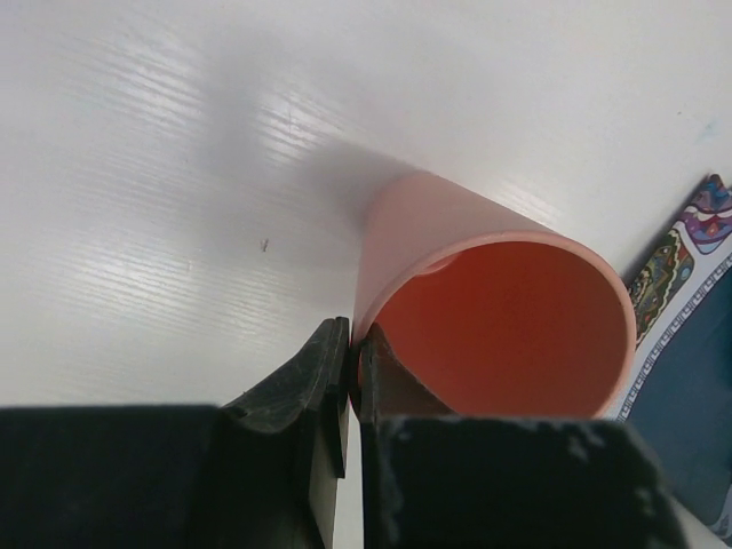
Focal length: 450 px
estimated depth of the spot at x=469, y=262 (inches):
9
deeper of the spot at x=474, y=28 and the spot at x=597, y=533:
spot at x=474, y=28
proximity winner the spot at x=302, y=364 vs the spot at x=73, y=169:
spot at x=302, y=364
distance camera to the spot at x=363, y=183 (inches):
10
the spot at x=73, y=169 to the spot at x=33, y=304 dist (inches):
3
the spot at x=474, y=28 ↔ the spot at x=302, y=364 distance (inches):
8
